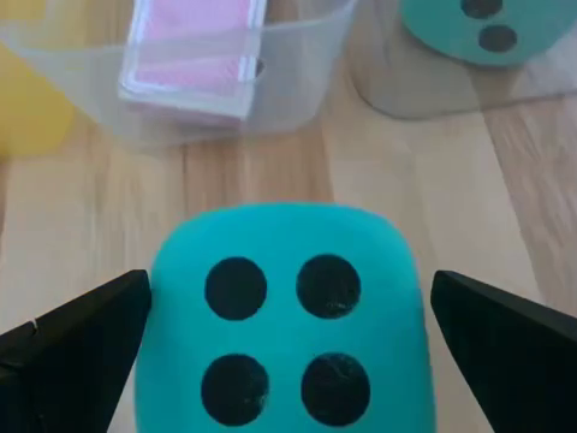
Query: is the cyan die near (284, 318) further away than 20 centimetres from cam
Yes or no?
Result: No
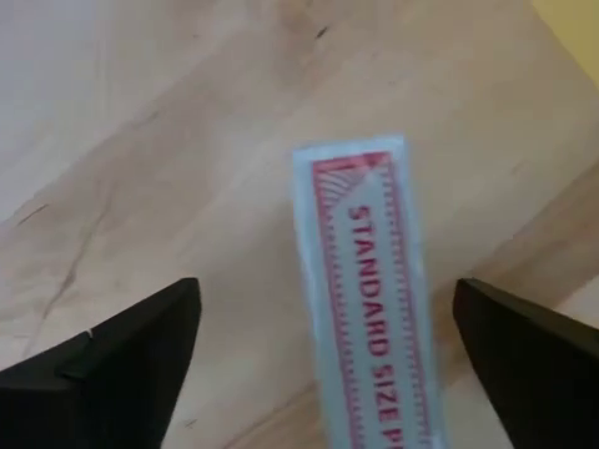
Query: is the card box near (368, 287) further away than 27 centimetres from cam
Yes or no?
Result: No
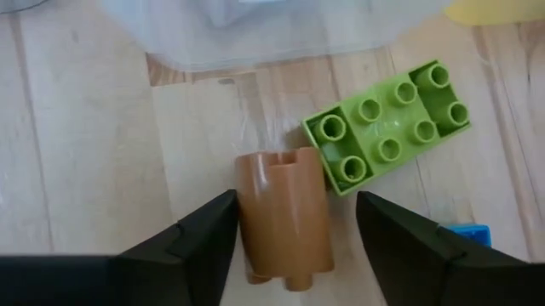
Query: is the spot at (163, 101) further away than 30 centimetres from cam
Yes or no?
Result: No
